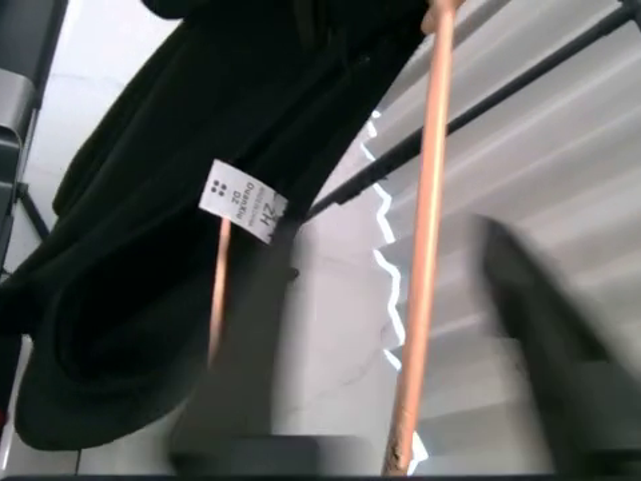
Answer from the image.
The picture puts the spot at pixel (501,30) at a depth of 4.9 ft.
Going straight from the spot at pixel (501,30) to the spot at pixel (379,416) covers 4.6 ft.
The camera sees the spot at pixel (640,245) at a depth of 3.3 ft.
In camera coordinates, the spot at pixel (16,138) has a depth of 1.1 ft.
The camera is separated from the spot at pixel (512,148) by 4.5 ft.
The distance separating the spot at pixel (544,87) and the spot at pixel (16,138) is roughly 4.7 ft.
The depth at the spot at pixel (544,87) is 4.3 ft.
